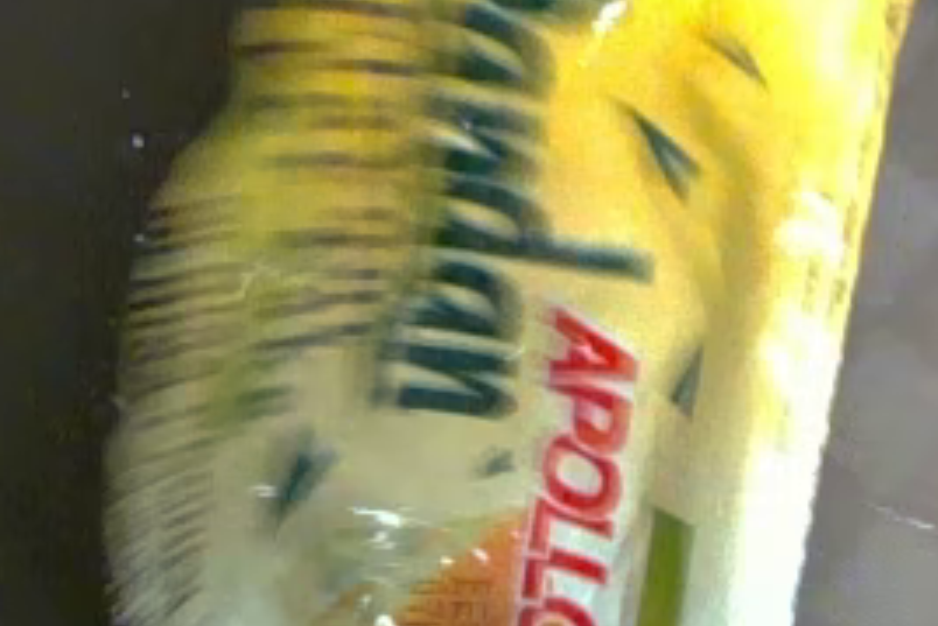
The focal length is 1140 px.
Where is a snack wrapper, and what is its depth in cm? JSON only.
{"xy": [488, 309], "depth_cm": 9.2}
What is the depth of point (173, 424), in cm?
9.2
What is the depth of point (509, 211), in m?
0.092
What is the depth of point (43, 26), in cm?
9.4
